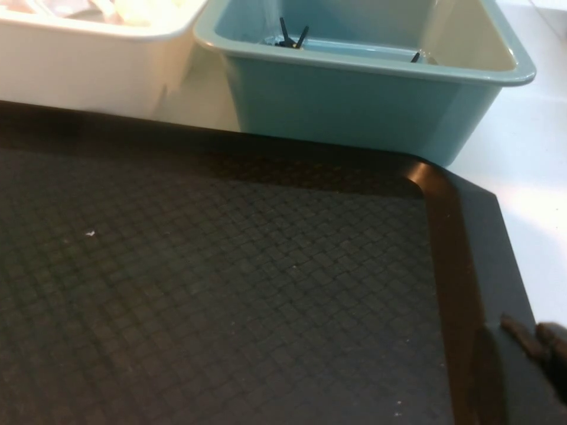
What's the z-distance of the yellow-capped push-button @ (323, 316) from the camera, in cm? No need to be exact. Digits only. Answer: No yellow-capped push-button visible
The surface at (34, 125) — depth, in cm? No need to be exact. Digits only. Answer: 42
